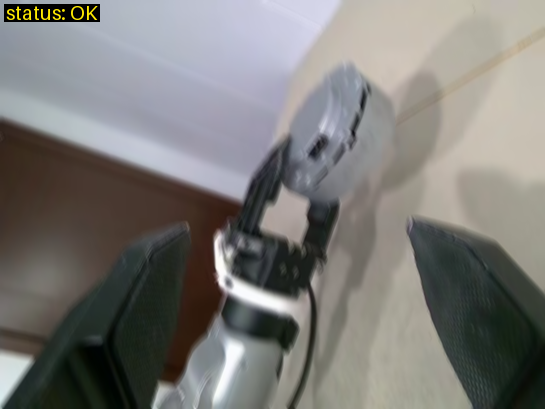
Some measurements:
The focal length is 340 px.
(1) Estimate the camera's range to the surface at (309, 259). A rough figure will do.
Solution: Approx. 23 cm.
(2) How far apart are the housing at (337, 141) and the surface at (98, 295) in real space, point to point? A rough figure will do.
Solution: Approx. 15 cm.
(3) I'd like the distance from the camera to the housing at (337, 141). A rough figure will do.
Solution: Approx. 18 cm.
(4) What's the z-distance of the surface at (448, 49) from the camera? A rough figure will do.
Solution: Approx. 24 cm.
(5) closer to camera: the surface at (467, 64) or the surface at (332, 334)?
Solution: The surface at (467, 64).
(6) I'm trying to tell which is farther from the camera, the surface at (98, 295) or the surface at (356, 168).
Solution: The surface at (356, 168).
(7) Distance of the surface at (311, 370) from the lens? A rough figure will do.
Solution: Approx. 28 cm.
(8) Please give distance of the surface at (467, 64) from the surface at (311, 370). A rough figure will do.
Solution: Approx. 26 cm.
